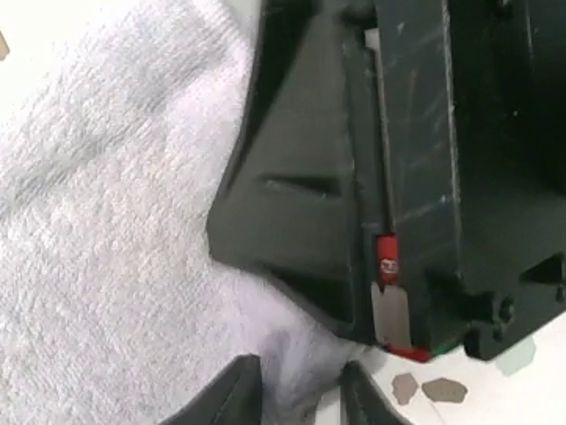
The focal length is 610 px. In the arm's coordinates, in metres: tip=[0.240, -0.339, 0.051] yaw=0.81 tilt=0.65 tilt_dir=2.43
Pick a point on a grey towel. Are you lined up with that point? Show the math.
Grey towel: pixel (27, 309)
Going straight down, the gripper lands at: (307, 328)
Gap right in the picture ≈ -0.085 m
Gap up in the picture ≈ 0.005 m
Picture right, in the arm's axes = (cos(yaw), sin(yaw)) = (cos(0.81), sin(0.81)) = (0.689, 0.724)
Picture up, in the arm's axes = (-sin(yaw), cos(yaw)) = (-0.724, 0.689)
Move = gap right * picture right + gap up * picture up = -0.085 * (0.689, 0.724) + 0.005 * (-0.724, 0.689) = (-0.062, -0.058) m
New position = tip + move = (0.240, -0.339) + (-0.062, -0.058) = (0.178, -0.397) m
Distance to move = sqrt((-0.062)^2 + (-0.058)^2) = 0.085 m
Lined up (within 0.02 m)? 0.085 >= 0.02, so no
